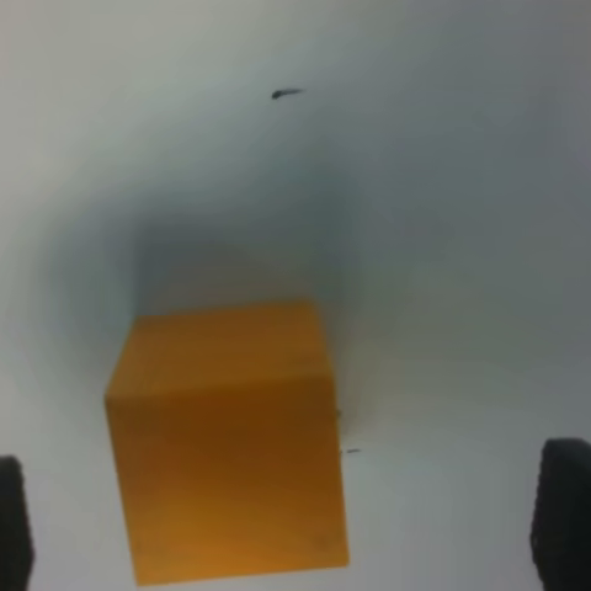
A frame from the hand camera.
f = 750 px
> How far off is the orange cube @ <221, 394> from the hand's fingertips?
1.7 cm
